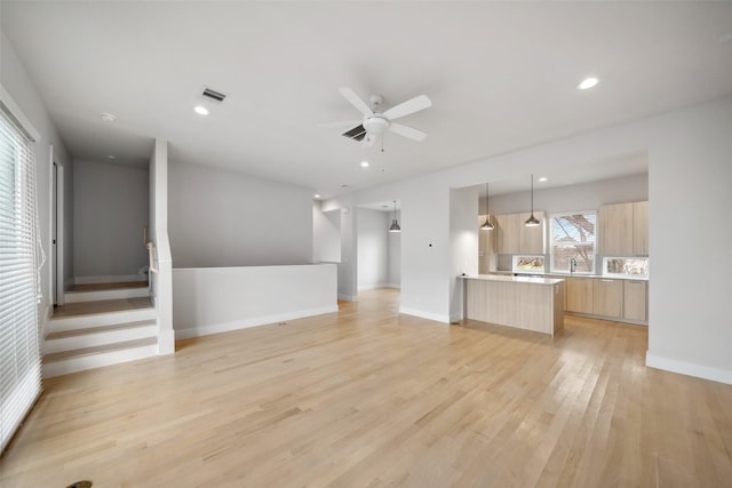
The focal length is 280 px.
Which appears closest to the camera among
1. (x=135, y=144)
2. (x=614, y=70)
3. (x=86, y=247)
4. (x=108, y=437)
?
(x=108, y=437)

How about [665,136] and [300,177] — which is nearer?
[665,136]

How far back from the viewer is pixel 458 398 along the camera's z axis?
2621mm

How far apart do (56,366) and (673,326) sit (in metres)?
6.82

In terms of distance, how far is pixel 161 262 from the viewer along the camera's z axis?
3754mm

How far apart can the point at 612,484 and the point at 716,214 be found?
3.12m

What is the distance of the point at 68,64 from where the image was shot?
2.43 metres

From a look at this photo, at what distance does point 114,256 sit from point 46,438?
15.0ft

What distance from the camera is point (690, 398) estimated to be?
265cm

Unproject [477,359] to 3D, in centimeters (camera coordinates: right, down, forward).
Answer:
(140, 145, 356)

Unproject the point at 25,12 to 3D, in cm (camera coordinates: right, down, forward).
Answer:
(-227, -155, 189)

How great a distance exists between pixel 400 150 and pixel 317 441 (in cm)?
384

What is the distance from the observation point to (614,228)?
5621 mm

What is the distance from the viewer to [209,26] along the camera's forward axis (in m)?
2.00

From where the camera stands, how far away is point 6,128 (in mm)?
2191

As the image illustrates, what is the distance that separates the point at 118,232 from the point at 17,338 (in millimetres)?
4064

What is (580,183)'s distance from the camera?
6262 millimetres

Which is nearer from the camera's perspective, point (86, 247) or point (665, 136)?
point (665, 136)

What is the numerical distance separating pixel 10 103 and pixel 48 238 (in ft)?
5.96

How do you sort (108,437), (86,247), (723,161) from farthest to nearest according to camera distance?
1. (86,247)
2. (723,161)
3. (108,437)

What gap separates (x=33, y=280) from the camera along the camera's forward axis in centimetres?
260

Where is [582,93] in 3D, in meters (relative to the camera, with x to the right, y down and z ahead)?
(2.14, -1.49, 2.79)
